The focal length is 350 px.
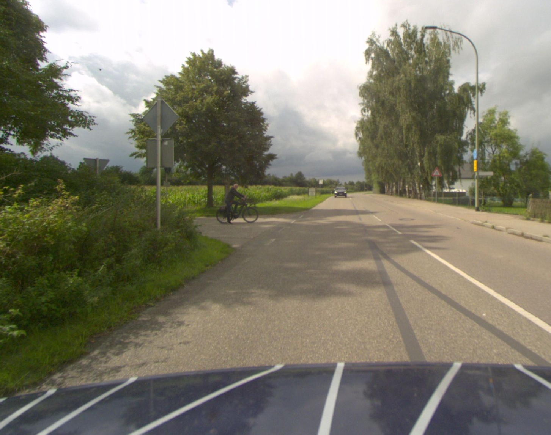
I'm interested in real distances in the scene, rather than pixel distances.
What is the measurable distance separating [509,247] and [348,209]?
16529 mm

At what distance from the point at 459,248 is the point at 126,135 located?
21.0 m

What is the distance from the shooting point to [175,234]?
8720 mm

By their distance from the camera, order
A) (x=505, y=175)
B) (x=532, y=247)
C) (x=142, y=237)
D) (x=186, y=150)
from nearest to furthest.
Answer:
(x=142, y=237)
(x=532, y=247)
(x=186, y=150)
(x=505, y=175)

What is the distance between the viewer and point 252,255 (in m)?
9.10

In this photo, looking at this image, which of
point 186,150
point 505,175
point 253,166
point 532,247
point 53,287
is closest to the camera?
point 53,287

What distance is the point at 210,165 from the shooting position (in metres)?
24.0

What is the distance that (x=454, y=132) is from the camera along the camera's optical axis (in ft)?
107

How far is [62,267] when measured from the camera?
4952 millimetres

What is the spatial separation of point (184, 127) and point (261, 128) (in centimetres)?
543

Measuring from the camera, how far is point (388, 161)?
122 ft

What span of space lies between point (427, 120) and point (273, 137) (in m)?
17.3

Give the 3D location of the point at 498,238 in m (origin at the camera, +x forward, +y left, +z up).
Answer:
(9.74, -6.96, -0.69)

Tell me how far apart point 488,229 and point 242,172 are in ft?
53.6

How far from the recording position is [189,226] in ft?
29.9

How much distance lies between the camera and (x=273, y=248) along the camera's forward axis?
10018 millimetres

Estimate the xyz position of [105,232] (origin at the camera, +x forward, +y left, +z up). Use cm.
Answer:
(578, 244, -19)

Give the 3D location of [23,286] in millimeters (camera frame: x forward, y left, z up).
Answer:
(4389, 2621, -713)

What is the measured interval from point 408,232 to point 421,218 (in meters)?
5.35

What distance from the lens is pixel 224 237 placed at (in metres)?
12.8

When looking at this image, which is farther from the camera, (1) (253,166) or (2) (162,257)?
(1) (253,166)

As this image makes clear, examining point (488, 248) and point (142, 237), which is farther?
point (488, 248)

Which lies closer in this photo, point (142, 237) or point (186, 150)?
point (142, 237)
